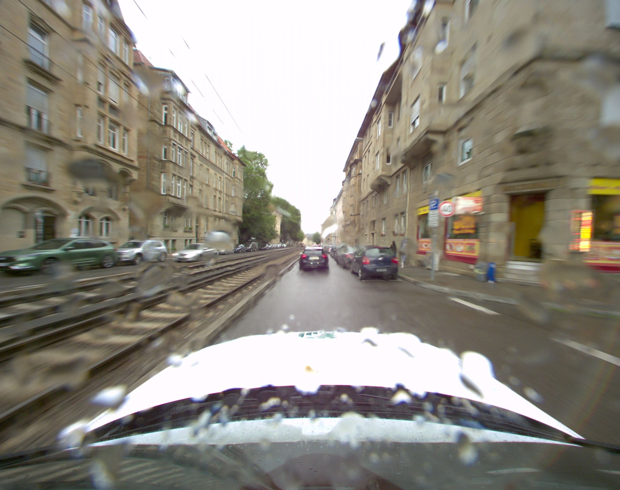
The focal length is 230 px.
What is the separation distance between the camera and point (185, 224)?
2952 cm

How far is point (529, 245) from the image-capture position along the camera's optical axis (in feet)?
40.2

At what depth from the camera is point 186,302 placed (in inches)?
248

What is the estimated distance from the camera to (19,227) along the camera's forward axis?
13173mm

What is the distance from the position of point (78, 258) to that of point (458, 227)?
18602mm

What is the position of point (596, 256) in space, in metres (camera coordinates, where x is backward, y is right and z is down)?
(-7.69, 9.35, 0.42)

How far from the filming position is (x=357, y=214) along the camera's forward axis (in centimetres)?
3807

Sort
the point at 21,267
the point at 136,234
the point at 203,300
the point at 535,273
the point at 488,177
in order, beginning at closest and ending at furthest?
1. the point at 203,300
2. the point at 535,273
3. the point at 488,177
4. the point at 21,267
5. the point at 136,234

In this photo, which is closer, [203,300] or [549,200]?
[203,300]

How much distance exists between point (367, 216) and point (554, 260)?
898 inches

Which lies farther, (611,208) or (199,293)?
(611,208)

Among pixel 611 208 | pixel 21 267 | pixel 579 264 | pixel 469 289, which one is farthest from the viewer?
pixel 611 208

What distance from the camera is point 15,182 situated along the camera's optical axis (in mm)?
12491

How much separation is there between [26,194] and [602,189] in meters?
26.1

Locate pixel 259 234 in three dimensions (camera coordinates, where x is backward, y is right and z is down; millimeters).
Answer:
(-52479, -12452, -1960)

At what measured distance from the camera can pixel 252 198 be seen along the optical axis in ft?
192

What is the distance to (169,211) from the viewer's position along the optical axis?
25.8 metres

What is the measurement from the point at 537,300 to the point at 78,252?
1798 centimetres

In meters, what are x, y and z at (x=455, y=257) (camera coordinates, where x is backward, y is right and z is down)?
(-11.32, 6.88, 0.67)

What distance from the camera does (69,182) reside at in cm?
1523

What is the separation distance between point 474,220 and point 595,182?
3.57 meters

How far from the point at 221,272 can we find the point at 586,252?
14.1m
